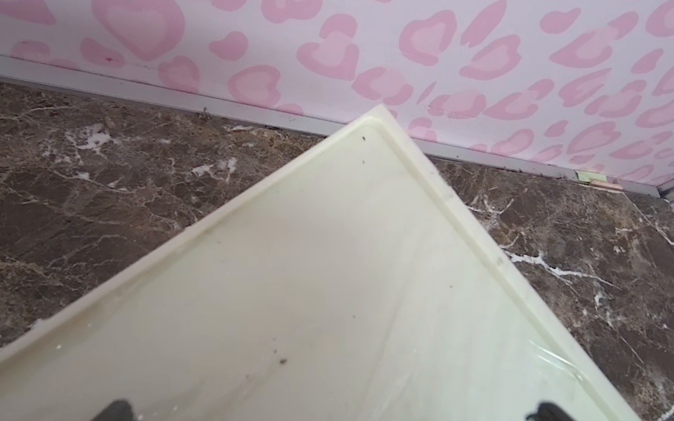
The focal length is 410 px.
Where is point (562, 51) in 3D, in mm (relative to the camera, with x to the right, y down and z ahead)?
(244, -162, 438)

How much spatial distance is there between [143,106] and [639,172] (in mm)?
785

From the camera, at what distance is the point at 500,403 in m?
0.144

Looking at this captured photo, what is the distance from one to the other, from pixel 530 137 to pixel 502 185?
3.50 inches

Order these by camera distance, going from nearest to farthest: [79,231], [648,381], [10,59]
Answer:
[79,231] < [10,59] < [648,381]

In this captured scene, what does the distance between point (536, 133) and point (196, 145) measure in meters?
0.458

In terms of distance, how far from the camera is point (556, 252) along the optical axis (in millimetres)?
544

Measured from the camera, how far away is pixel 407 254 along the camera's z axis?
0.482 feet

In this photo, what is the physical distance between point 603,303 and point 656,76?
0.275m

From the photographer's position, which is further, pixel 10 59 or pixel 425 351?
pixel 10 59

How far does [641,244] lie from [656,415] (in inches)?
9.49

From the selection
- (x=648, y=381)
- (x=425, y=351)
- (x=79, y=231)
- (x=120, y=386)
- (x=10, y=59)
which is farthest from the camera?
(x=648, y=381)

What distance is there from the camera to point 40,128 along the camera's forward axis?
33.1cm

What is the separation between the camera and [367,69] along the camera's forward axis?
1.404 feet

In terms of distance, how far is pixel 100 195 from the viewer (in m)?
0.331

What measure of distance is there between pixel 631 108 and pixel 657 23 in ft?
0.484

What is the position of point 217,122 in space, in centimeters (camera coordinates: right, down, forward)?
(-12.0, -8.3, 40.4)

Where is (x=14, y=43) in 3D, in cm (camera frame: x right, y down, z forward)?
(-28.5, -13.8, 34.9)

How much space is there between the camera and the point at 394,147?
0.574 feet

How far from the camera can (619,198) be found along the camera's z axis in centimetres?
66.3

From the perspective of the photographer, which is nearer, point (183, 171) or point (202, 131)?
point (183, 171)

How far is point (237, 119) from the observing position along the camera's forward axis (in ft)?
1.366
